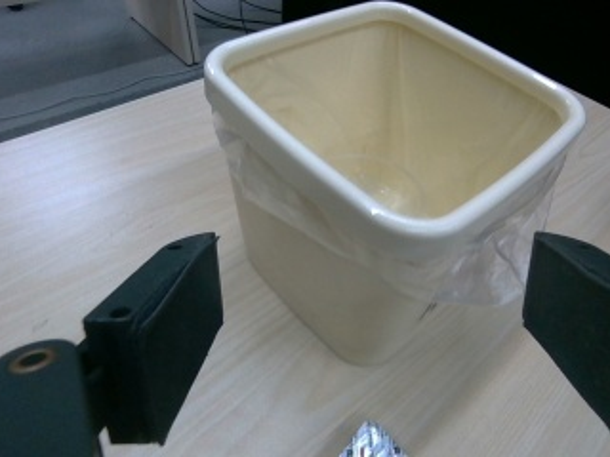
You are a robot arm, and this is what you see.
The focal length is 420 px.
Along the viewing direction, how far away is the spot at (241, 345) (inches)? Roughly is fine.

Roughly 11 in.

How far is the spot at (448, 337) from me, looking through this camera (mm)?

Looks like 279 mm.

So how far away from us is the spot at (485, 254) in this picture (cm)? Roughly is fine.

I'd say 20 cm.

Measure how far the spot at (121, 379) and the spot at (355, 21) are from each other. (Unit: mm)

Best guess: 256 mm.

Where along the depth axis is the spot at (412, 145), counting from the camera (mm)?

It's roughly 317 mm from the lens.

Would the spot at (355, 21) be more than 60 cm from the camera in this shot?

no

